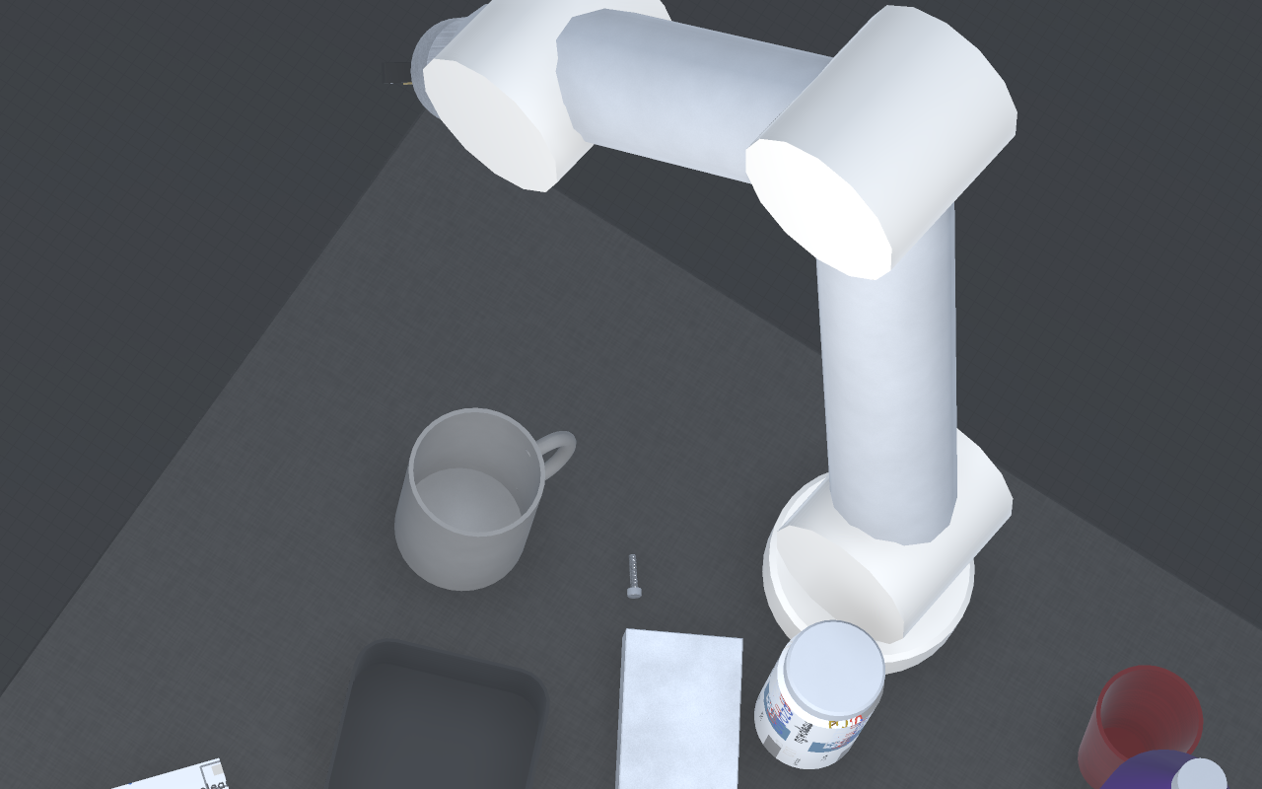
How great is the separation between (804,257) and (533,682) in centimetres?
113.9

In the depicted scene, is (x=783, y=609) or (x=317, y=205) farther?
(x=317, y=205)

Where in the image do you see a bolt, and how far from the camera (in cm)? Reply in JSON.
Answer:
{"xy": [633, 588], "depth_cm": 292.2}

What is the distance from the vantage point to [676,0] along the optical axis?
4.00 meters

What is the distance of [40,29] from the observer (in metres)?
3.91

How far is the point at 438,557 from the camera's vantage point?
2.87m

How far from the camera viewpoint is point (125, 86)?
153.53 inches

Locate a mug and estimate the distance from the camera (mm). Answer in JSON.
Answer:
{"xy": [473, 496], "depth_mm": 2936}

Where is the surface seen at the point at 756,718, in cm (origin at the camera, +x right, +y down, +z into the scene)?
(8.3, 21.3, 289.5)

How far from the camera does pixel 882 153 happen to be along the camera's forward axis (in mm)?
2422

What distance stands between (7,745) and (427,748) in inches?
10.68

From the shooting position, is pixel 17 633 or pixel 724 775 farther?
pixel 17 633

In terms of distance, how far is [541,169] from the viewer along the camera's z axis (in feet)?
8.59

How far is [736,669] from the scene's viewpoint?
2.90 m

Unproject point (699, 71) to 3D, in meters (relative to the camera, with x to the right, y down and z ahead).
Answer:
(0.039, -0.185, 2.523)

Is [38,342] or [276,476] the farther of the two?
[38,342]

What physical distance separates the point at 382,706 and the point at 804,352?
0.39 m

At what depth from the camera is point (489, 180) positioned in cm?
302.6

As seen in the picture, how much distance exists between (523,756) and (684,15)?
4.174ft
